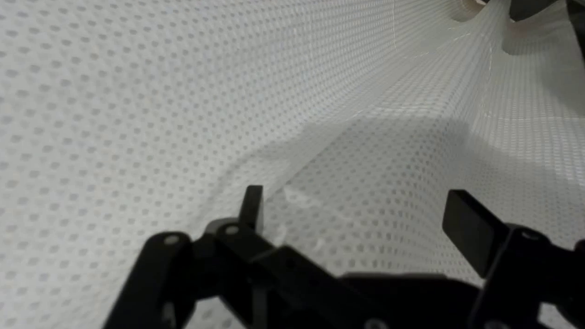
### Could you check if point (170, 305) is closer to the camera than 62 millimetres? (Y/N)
N

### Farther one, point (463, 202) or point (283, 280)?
point (463, 202)

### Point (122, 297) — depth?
about 84 millimetres

